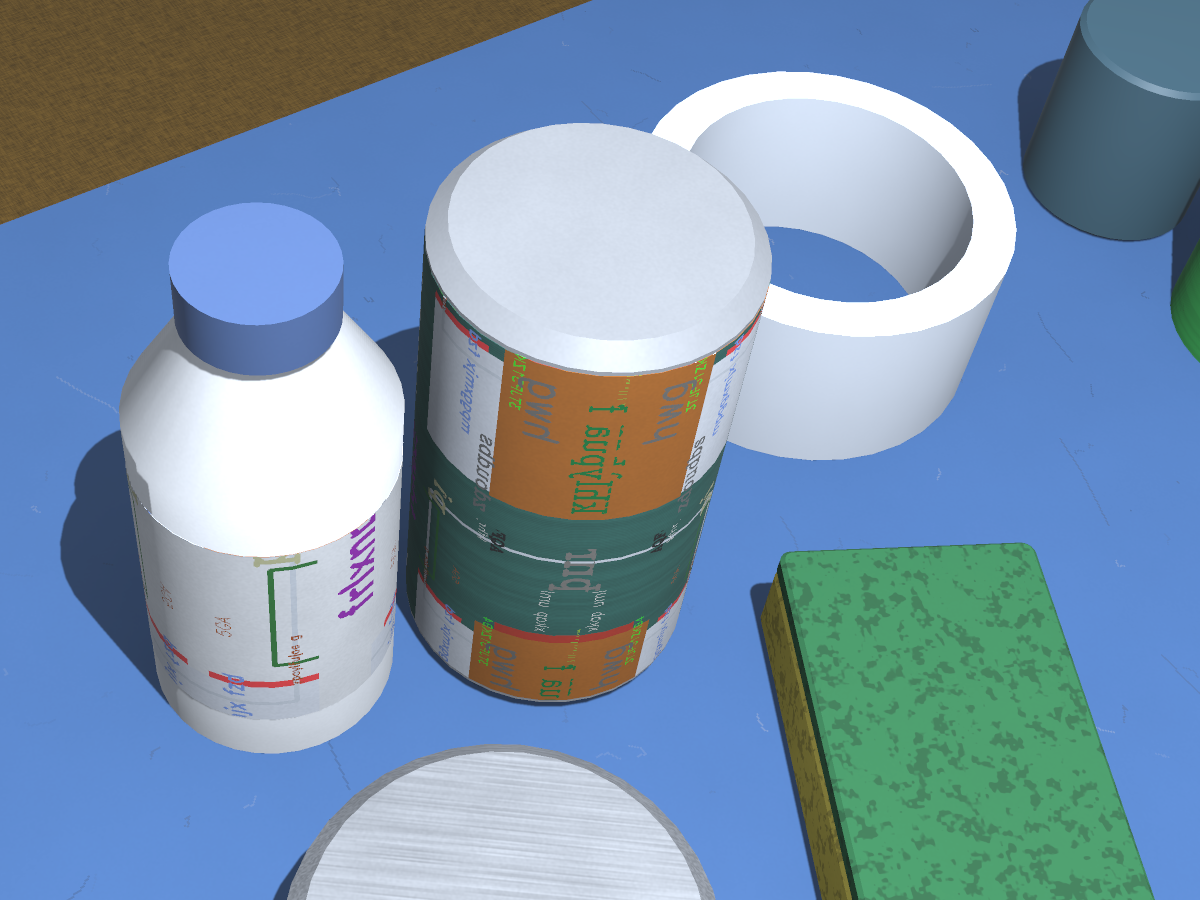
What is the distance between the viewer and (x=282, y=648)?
355mm

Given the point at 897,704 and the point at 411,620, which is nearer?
the point at 897,704

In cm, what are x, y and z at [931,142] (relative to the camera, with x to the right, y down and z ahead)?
(8.9, -8.2, 47.0)

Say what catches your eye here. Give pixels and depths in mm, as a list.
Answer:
- bottle (265,485): 317 mm
- can (573,401): 317 mm

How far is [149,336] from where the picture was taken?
0.459 m

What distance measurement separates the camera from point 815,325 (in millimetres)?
422

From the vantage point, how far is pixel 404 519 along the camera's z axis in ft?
1.415

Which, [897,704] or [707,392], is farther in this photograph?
[897,704]

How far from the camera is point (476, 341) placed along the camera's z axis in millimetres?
317

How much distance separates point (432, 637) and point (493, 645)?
0.071ft

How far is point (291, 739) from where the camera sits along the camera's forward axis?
0.384 meters

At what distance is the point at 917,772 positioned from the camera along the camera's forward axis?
1.221 feet

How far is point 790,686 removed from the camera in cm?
39.8

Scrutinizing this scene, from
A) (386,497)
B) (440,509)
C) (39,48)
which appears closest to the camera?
(386,497)

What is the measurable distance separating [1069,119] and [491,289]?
0.257 m

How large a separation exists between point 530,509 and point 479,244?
5.5cm

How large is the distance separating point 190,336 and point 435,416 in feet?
0.189

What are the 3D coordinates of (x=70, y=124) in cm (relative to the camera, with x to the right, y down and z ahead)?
(-51.2, -31.5, 169.5)
